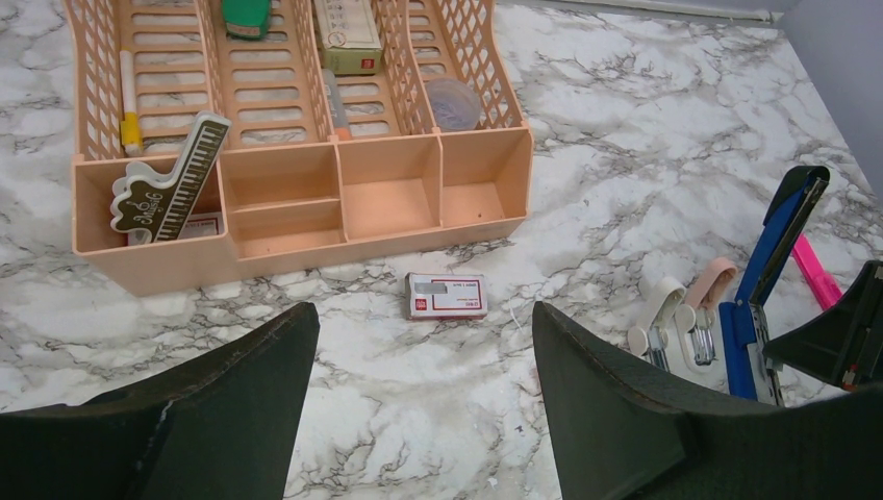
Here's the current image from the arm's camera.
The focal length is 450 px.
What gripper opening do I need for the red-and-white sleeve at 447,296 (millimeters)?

I'd estimate 37 mm.

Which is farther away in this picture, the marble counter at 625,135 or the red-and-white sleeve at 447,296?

I think the marble counter.

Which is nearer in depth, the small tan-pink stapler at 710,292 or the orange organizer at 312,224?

I'd say the orange organizer.

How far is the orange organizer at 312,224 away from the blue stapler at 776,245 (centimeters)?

They're about 43.1 cm apart.

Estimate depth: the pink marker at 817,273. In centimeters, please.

The pink marker at 817,273 sits about 51.6 cm away.

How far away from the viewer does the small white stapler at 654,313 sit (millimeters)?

It's 398 mm away.

